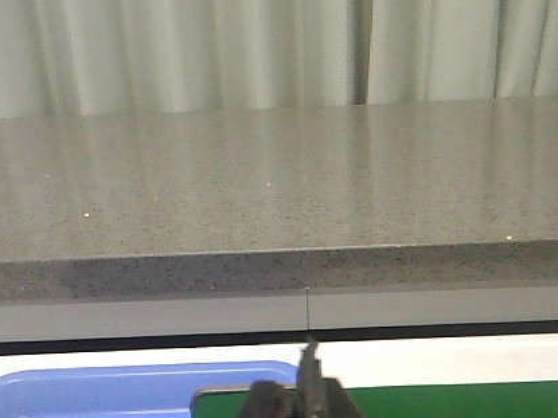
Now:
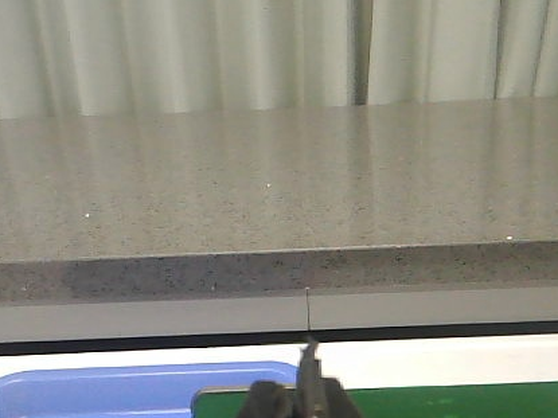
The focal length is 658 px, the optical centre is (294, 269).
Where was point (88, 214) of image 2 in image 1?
[87, 213]
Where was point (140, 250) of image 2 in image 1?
[139, 250]
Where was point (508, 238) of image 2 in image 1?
[508, 238]
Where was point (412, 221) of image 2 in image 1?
[411, 220]
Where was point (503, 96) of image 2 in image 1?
[503, 95]
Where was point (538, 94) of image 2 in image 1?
[538, 94]
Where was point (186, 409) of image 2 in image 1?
[185, 409]
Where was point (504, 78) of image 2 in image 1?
[504, 77]
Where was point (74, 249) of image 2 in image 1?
[73, 248]
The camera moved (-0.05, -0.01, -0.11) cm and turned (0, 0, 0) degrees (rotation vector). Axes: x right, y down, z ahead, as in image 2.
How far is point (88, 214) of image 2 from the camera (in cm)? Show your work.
In image 1: (87, 213)
Lens distortion: small
Without the rotation = (87, 213) rotated by (0, 0, 0) degrees = (87, 213)
Shift in x = 87 - 88 = -1 px, too small to triangulate
Depth by eye ≈ 68.5 cm
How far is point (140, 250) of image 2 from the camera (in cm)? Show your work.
In image 1: (139, 250)
Lens distortion: small
Without the rotation = (139, 250) rotated by (0, 0, 0) degrees = (139, 250)
Shift in x = 139 - 140 = -1 px, too small to triangulate
Depth by eye ≈ 58.8 cm
